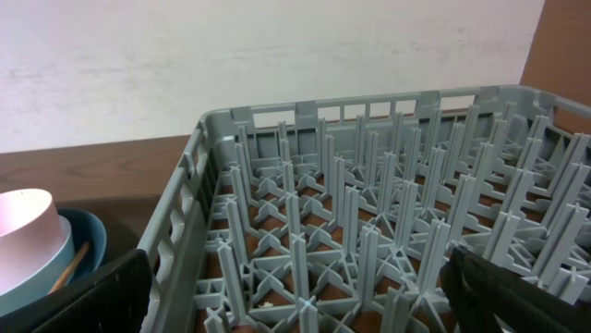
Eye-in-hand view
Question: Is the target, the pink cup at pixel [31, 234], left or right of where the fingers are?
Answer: Left

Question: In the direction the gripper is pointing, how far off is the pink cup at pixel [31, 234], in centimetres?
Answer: 13.0 cm

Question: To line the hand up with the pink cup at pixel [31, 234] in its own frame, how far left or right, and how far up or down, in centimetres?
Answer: 22.1 cm to the left, 8.6 cm down

